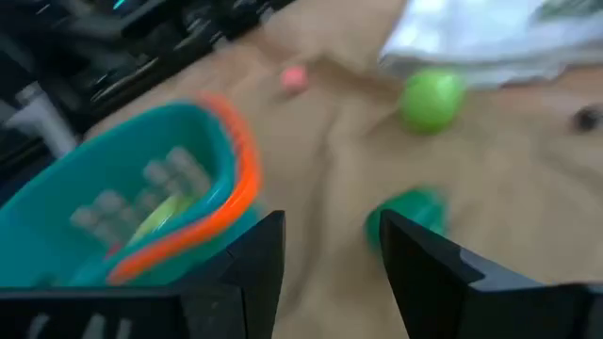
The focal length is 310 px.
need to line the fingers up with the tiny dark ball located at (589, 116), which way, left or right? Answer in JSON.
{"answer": "right"}
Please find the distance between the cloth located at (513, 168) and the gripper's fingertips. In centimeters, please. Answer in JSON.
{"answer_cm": 17.7}
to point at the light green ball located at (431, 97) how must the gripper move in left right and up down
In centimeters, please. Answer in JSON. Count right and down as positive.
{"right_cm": 9.0, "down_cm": -2.4}
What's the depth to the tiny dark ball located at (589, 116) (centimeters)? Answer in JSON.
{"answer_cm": 21.3}
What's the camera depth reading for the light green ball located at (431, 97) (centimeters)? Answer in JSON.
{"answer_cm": 24.4}
